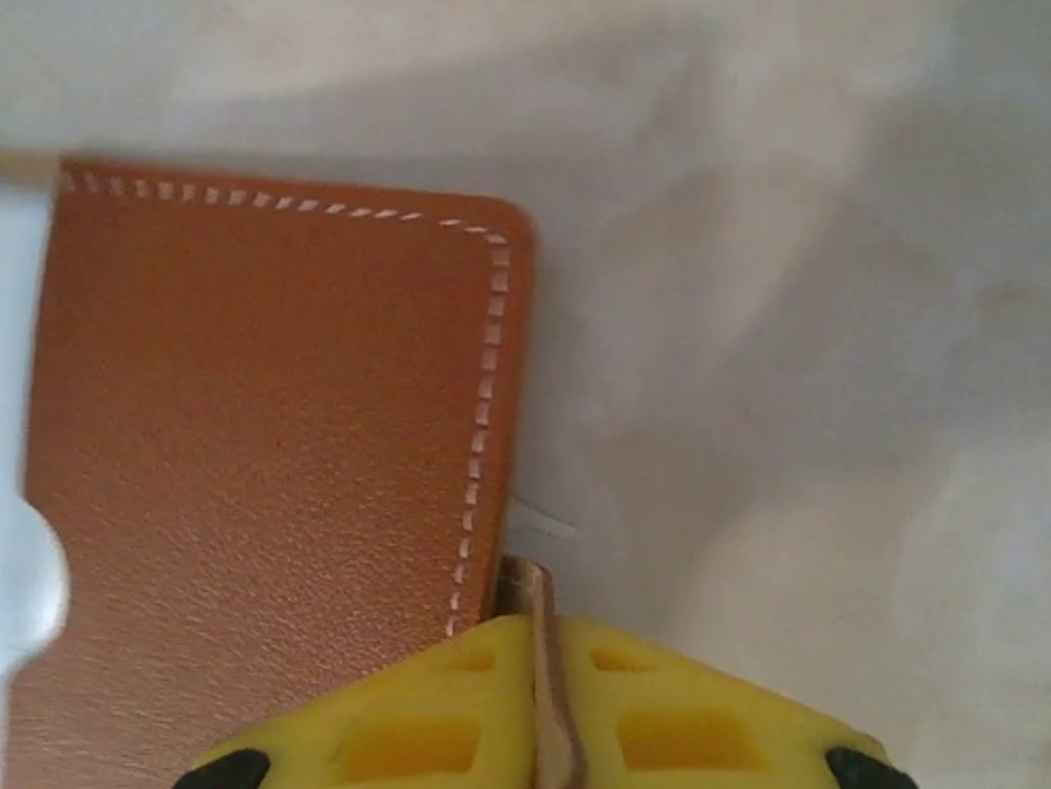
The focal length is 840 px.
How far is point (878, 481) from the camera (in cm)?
10.2
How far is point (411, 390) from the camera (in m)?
0.098
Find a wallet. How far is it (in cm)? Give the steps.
Position in the image: (280, 362)
Endpoints: (33, 501), (500, 547)
Span in the image = √((500 - 33)² + (547 - 501)²) = 469 px
Actual span ≈ 5.9 cm
Depth = focal length × actual span / span in the image = 840 × 5.9 / 469 = 10.6 cm
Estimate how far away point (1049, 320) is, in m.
0.101
